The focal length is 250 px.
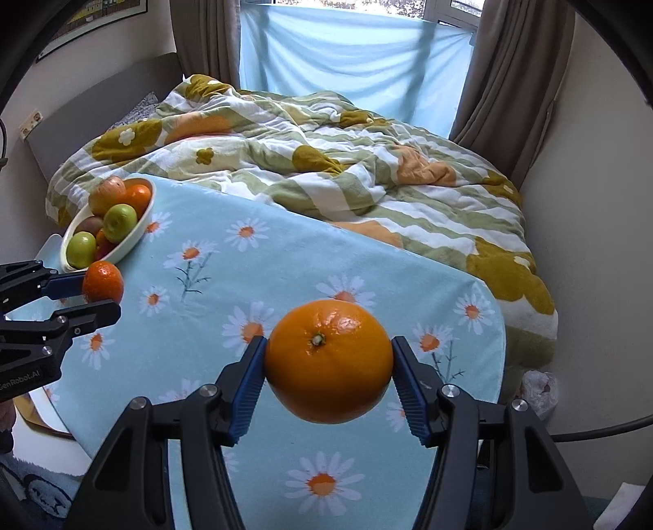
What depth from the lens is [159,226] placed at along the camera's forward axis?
29.4cm

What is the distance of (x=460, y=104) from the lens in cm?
88.1

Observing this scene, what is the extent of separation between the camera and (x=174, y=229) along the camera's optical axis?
0.292 m

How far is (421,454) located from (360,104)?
151.6cm

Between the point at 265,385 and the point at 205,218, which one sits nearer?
the point at 265,385

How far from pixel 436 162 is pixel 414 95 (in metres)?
0.615

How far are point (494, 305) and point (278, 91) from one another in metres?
1.627

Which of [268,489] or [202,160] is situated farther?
[202,160]

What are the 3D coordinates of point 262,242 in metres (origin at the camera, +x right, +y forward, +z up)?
(-0.077, 0.290, 0.043)

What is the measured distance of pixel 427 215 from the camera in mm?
623

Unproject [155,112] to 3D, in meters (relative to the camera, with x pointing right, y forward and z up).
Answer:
(-0.781, 0.744, 0.755)

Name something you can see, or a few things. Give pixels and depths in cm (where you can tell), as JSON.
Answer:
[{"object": "larger orange", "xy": [329, 361], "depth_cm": 9.0}, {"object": "window", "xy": [387, 7]}, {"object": "wall", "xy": [592, 204]}]

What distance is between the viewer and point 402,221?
587 mm

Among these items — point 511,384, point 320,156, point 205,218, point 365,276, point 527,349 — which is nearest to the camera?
point 365,276

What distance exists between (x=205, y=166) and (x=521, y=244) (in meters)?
0.950

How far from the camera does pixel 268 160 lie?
67.2 centimetres

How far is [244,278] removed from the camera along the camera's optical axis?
0.856 ft

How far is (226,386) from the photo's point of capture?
0.251 ft
